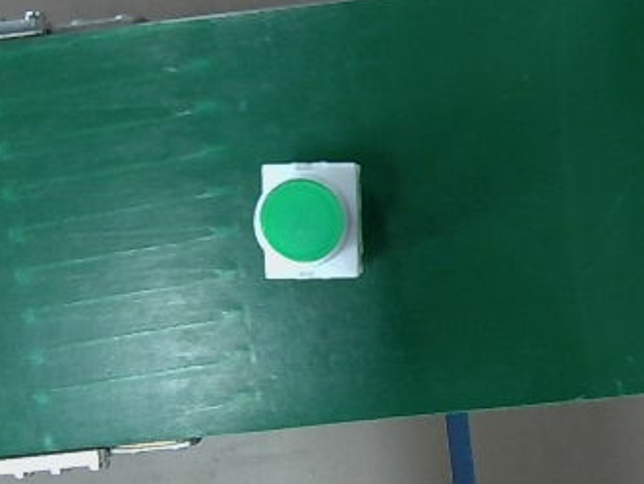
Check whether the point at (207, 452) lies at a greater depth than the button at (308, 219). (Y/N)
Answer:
Y
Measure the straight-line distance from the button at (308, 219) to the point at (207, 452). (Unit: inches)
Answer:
6.1 in
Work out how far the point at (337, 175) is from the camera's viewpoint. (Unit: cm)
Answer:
30.2 cm
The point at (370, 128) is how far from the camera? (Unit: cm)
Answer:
32.7 cm
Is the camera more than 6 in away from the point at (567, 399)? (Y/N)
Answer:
Y
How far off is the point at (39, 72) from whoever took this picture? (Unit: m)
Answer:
0.330 m
